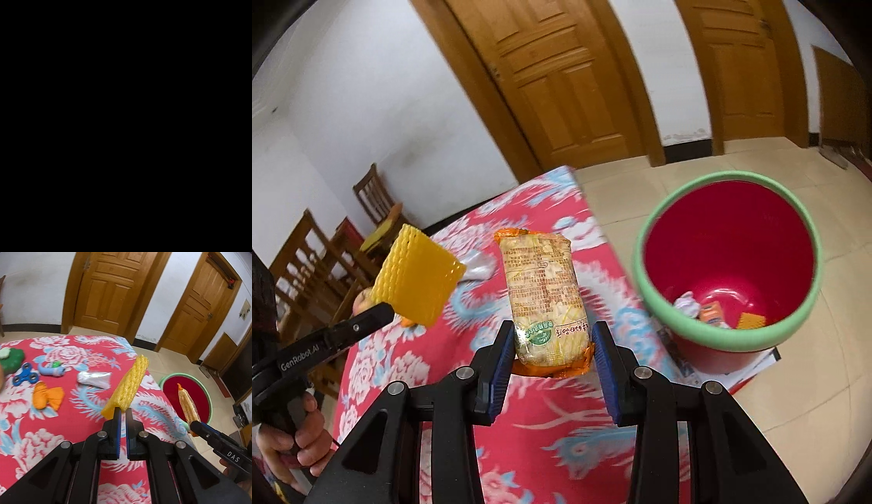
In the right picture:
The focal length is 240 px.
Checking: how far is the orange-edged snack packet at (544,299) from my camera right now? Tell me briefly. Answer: The depth is 0.124m.
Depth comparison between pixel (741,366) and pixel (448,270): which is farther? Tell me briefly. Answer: Pixel (741,366) is farther.
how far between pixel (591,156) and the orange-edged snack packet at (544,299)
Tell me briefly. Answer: It's about 1.700m.
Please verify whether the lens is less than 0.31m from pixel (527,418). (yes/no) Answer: Yes.
